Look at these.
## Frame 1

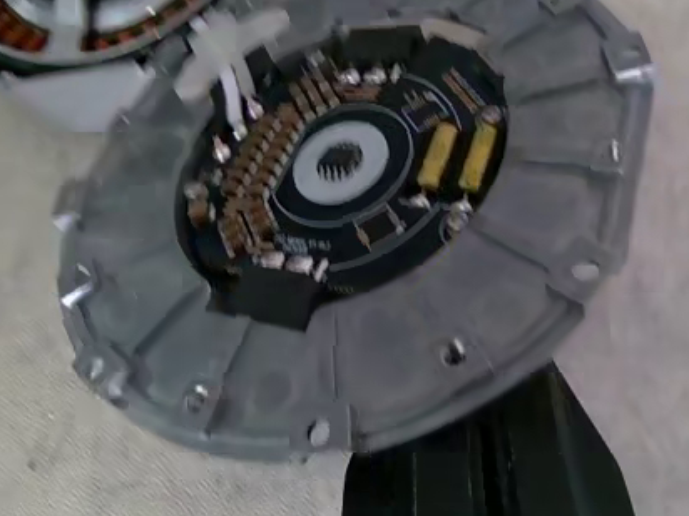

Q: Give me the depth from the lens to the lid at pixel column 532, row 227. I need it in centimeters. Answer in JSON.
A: {"result_cm": 7.4}
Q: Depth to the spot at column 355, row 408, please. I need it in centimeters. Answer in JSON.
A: {"result_cm": 6.9}
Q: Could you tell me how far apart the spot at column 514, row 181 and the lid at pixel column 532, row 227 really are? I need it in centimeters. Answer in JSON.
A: {"result_cm": 0.8}
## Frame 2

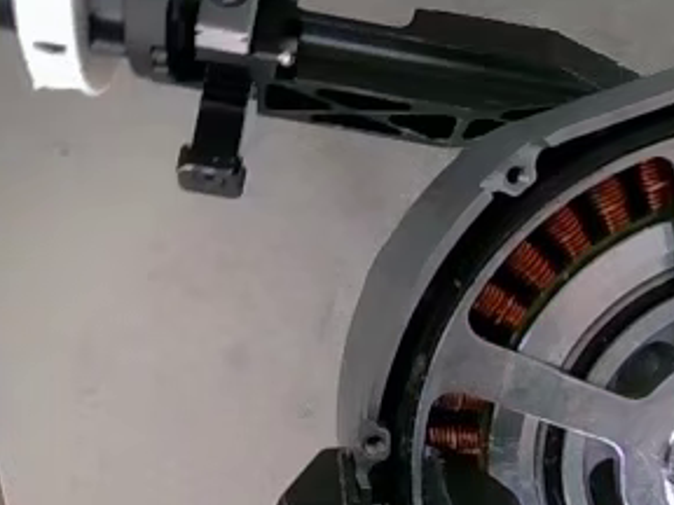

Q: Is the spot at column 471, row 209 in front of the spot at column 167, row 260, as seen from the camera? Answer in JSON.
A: {"result": true}
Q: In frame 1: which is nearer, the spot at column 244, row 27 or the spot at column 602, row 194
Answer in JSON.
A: {"result": "spot at column 602, row 194"}
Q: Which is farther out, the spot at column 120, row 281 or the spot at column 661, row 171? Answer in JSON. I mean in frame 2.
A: {"result": "spot at column 120, row 281"}
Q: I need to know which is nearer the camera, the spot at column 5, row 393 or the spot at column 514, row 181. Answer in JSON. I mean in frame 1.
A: {"result": "spot at column 514, row 181"}
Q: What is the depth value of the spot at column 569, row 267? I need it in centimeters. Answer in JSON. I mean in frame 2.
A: {"result_cm": 9.8}
